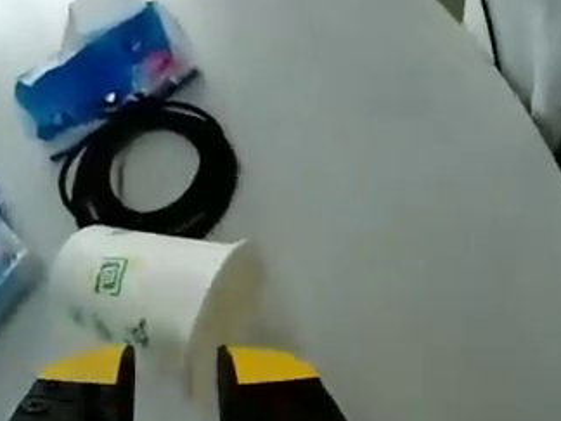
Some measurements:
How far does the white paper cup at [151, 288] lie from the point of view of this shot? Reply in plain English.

Relative to the camera, the white paper cup at [151, 288] sits at a depth of 15.4 centimetres.

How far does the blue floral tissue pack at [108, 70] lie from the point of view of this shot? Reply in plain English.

Relative to the camera, the blue floral tissue pack at [108, 70] sits at a depth of 25.4 centimetres.

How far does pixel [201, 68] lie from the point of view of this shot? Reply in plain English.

Relative to the camera, pixel [201, 68] sits at a depth of 29.5 centimetres.

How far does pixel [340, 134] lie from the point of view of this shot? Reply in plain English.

Relative to the camera, pixel [340, 134] sits at a depth of 24.8 centimetres.

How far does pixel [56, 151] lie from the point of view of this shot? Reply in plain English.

Relative to the camera, pixel [56, 151] sits at a depth of 28.0 centimetres.

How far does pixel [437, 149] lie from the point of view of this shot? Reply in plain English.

Relative to the camera, pixel [437, 149] sits at a depth of 23.2 centimetres.

